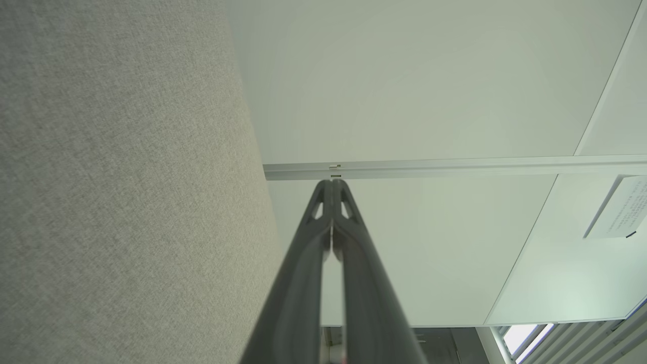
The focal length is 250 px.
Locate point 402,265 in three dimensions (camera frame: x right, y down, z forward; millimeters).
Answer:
(324, 375, 1008)

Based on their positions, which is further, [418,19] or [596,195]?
[596,195]

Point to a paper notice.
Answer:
(618, 207)

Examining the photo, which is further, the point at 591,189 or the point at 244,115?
the point at 591,189

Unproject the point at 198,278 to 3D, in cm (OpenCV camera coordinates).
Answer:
(-12.0, 10.1, 23.3)

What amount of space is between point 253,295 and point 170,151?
26.0 cm

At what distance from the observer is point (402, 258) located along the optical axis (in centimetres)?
98.6

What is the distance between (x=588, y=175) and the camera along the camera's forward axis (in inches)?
28.85

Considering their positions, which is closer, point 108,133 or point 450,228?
point 108,133

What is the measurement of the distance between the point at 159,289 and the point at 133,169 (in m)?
0.095

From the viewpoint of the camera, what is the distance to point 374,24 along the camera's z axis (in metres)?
0.580

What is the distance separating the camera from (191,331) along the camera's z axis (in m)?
0.222

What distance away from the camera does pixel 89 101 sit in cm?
13.6

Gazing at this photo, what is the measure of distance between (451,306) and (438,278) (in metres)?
0.227

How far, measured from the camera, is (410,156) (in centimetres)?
75.7

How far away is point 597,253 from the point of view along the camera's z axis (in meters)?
0.886

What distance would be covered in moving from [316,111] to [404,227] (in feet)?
1.737

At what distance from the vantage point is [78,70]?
0.424 feet
